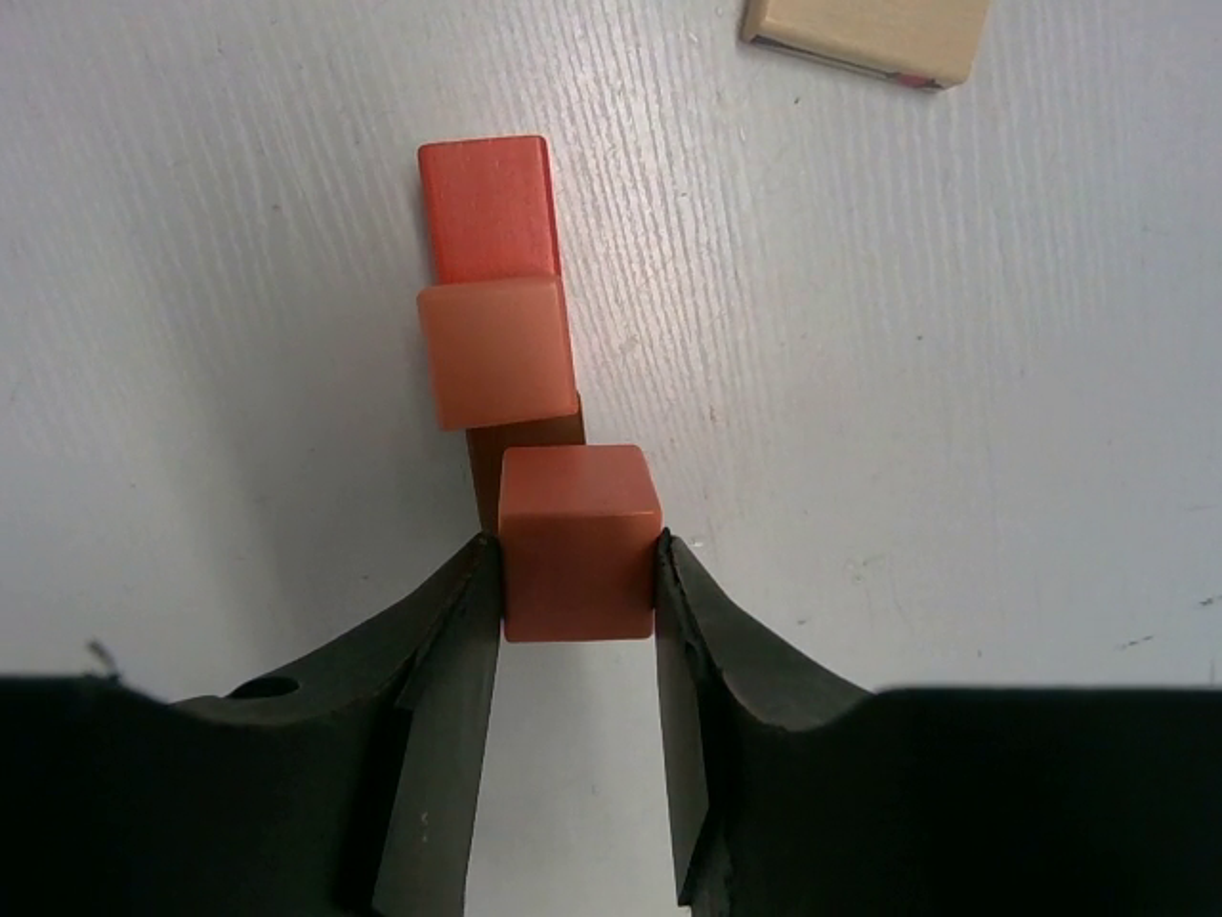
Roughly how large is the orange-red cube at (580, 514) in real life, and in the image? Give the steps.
Actual size: about 4.1 cm
Opposite edges: (580, 446), (580, 640)
Apparent size = 640 - 446 = 194 px
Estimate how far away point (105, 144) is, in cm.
18.5
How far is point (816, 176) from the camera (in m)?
0.210
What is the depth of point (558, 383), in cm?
15.6
